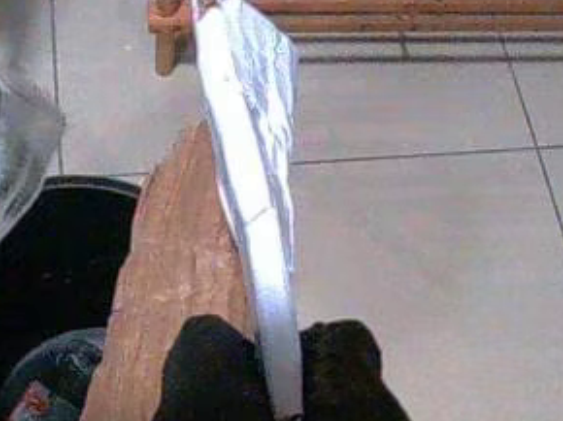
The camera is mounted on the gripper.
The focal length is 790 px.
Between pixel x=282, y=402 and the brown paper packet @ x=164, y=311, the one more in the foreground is pixel x=282, y=402.
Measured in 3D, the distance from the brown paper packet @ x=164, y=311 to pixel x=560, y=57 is 96.8 centimetres.
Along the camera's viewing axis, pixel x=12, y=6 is 92.6 centimetres out.
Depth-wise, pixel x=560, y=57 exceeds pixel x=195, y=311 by 88.5 centimetres.
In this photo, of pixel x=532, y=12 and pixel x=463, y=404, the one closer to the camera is pixel x=463, y=404.
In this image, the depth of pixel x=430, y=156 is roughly 91.8 centimetres.
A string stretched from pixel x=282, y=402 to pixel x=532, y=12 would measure 92.6 centimetres.
